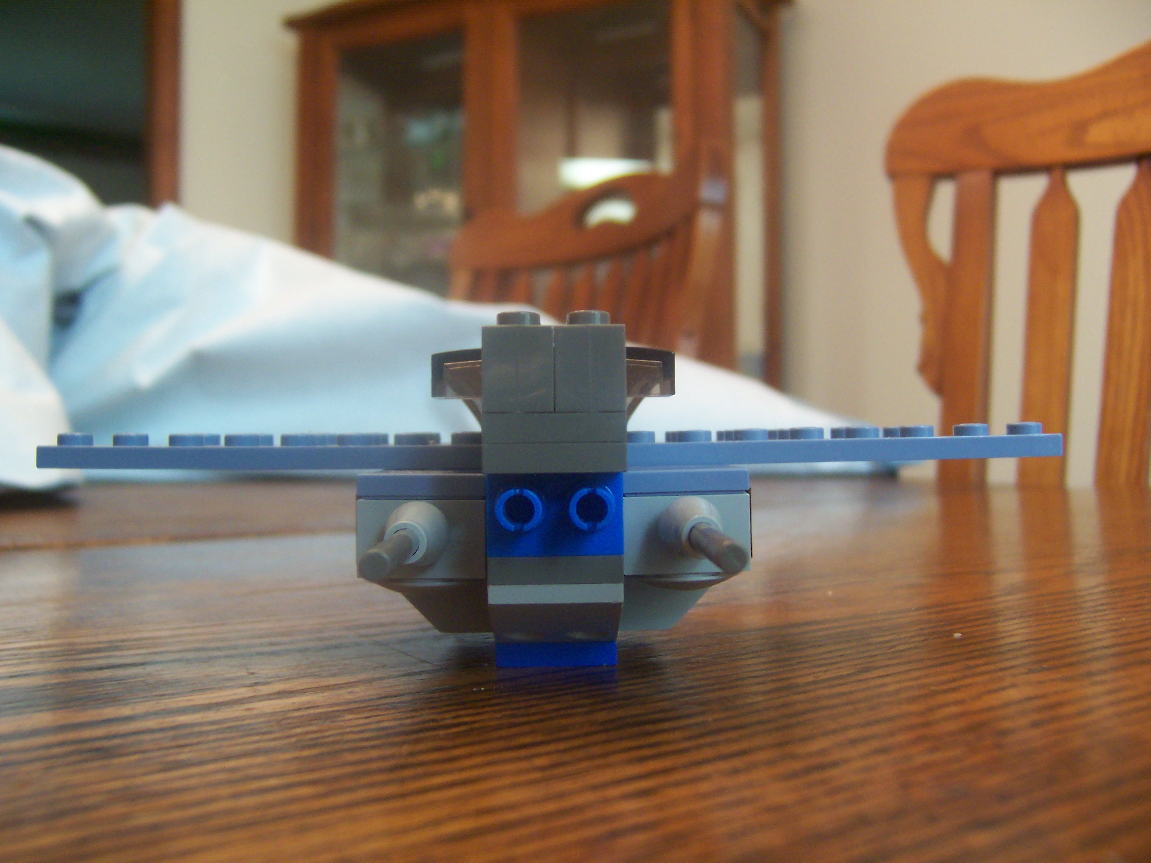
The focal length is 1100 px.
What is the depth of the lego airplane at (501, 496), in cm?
15.9
